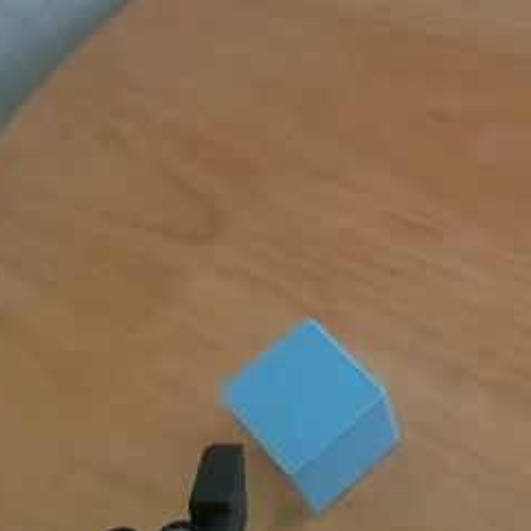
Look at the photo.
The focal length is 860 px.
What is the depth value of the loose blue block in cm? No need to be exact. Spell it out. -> twenty-one centimetres
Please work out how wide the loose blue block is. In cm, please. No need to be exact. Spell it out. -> three centimetres
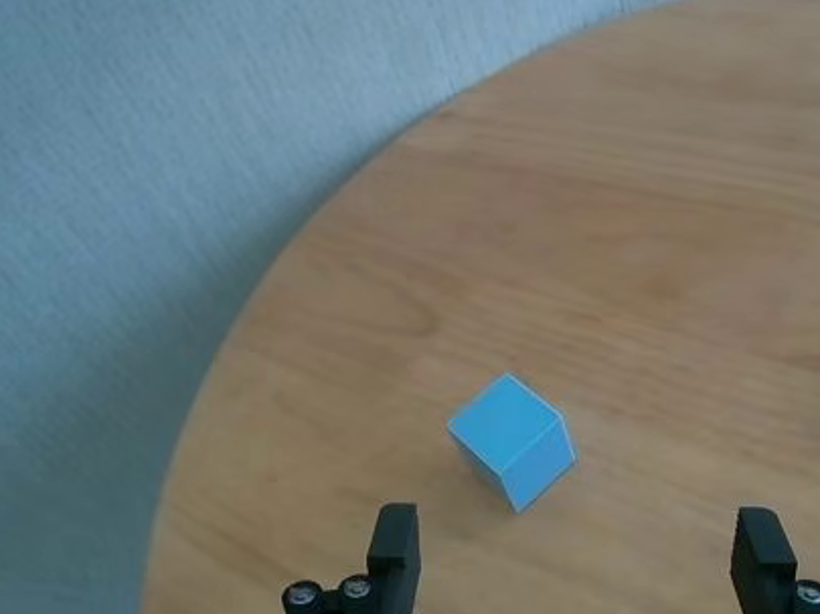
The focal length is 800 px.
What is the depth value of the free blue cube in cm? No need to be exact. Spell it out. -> twenty-seven centimetres
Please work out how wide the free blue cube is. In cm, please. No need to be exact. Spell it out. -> four centimetres
